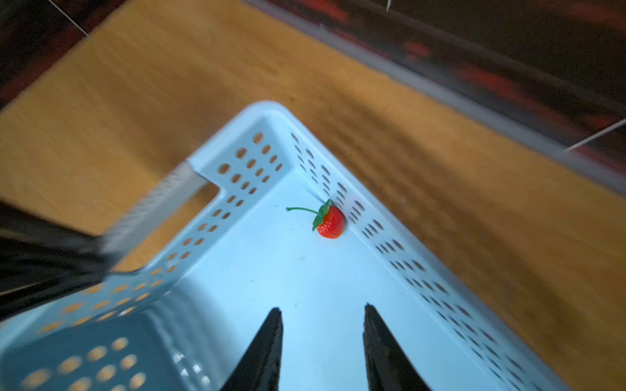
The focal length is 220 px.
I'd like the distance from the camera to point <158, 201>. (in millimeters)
131 mm
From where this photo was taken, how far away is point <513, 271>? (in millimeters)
187 mm
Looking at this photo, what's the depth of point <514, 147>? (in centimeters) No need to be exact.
22 cm
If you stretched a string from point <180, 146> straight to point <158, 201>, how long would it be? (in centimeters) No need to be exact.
16 cm
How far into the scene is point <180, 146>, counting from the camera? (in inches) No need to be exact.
10 in
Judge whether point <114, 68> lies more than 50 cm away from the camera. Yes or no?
No
